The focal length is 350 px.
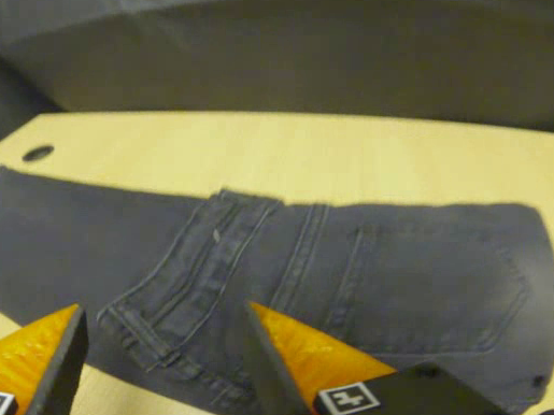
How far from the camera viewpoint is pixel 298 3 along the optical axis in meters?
0.36

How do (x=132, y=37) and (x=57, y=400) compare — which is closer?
(x=57, y=400)

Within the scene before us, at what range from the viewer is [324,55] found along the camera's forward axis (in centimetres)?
42.1

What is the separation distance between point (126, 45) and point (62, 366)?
1.647 feet

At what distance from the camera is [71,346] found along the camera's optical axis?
0.335ft

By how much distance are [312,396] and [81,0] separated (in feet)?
1.89

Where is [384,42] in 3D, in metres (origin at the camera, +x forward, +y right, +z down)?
(0.398, 0.159, -0.230)

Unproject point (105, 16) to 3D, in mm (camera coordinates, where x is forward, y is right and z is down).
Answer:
(389, -228, -317)

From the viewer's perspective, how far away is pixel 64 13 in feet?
1.26

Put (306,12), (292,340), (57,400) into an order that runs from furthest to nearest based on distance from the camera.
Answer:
(306,12)
(292,340)
(57,400)

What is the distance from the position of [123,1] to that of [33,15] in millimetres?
183

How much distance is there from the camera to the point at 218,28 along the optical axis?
400 mm

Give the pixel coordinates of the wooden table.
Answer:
(329, 147)

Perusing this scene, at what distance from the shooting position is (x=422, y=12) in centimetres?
35.9

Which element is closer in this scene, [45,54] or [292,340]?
[292,340]

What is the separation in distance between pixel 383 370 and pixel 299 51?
43.0 centimetres

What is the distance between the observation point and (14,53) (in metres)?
0.43

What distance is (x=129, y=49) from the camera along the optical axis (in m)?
0.44
